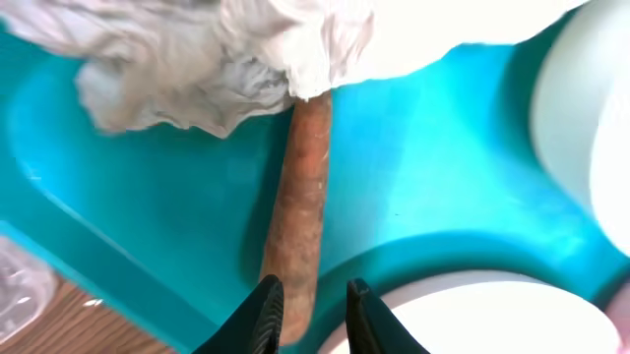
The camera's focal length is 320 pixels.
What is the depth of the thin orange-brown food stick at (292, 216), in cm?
13.1
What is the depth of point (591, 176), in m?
0.097
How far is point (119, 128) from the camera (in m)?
0.115
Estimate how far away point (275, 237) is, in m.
0.133
